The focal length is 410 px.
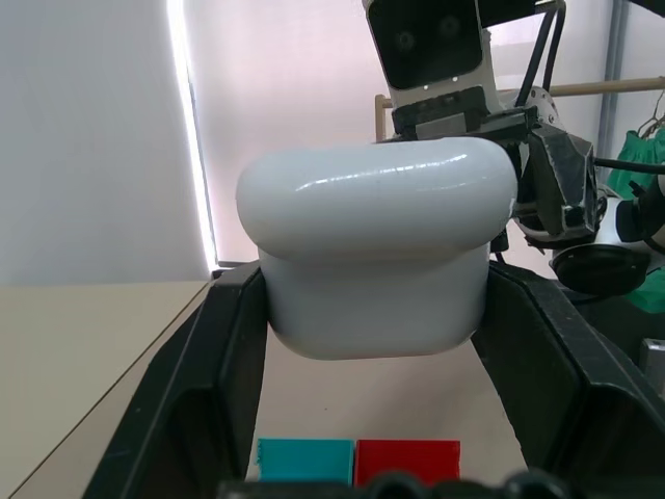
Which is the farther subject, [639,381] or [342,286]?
[342,286]

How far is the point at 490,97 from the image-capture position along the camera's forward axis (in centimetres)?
16.5

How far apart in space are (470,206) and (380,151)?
19mm

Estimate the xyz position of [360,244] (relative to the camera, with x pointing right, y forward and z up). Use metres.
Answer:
(0.005, 0.074, 0.001)

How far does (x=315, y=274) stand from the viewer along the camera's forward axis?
0.084m

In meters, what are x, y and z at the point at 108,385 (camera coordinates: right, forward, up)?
(-0.257, 0.461, -0.156)

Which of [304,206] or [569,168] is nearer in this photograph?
[304,206]

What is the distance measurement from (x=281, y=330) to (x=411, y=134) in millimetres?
115

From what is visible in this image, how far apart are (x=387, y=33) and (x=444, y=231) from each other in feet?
0.380

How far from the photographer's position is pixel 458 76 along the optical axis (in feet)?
0.530

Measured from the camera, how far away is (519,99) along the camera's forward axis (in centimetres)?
24.3

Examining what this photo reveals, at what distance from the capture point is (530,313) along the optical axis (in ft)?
0.234

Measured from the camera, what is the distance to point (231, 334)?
6.8 centimetres

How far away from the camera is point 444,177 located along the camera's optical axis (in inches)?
2.80

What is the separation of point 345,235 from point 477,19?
12.4 cm

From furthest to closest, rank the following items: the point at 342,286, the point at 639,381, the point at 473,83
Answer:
the point at 473,83 → the point at 342,286 → the point at 639,381

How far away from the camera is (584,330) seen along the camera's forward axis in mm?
64

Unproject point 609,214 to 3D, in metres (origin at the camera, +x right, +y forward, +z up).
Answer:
(0.214, 0.315, 0.027)

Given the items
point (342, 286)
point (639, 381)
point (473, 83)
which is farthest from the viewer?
point (473, 83)

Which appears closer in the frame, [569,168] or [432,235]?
[432,235]

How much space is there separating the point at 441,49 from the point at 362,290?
11.7 centimetres

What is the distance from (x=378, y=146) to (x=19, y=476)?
1.408 feet

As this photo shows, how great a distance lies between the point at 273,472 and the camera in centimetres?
28.7
